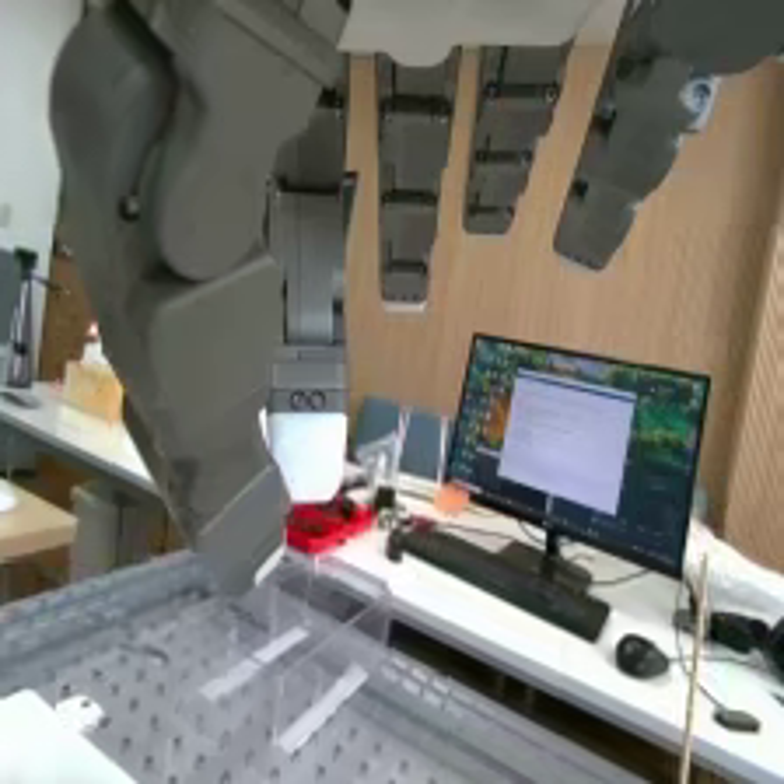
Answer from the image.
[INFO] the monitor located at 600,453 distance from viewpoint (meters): 1.057
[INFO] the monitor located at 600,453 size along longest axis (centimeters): 52.2
